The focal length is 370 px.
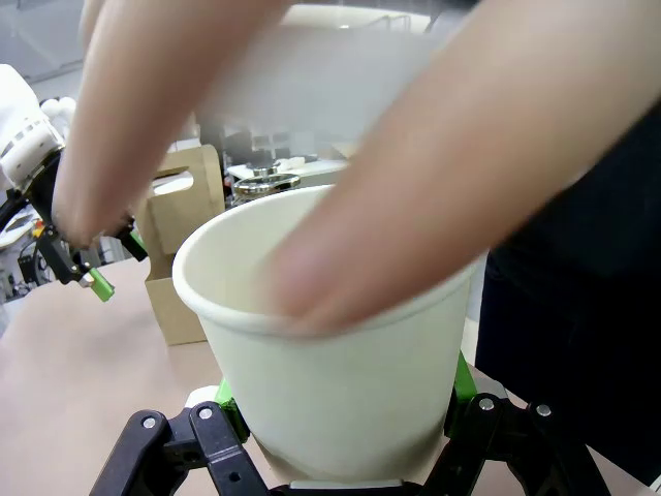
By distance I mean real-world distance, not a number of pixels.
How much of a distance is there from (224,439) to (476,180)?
0.084 meters

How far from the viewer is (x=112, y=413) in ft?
1.054

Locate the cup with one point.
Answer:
(331, 383)

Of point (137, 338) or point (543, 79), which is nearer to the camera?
point (543, 79)

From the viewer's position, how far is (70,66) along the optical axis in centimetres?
440.9

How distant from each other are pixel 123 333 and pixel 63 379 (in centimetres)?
11.9

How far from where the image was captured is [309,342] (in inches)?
2.69

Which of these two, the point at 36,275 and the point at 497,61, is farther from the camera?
the point at 36,275

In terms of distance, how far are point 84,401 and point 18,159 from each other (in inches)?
10.79

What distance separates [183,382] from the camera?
14.57 inches

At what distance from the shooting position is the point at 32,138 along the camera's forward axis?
0.976 feet

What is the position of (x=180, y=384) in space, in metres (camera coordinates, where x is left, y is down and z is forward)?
(0.161, 0.137, 0.367)

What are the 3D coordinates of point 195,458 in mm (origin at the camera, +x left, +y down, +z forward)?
(39, 57, 92)

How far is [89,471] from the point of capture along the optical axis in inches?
9.71

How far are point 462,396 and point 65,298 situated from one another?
0.734 meters

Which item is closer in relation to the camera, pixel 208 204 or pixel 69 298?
pixel 208 204

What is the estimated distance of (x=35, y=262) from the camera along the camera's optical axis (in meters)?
1.611

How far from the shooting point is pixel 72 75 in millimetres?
4478
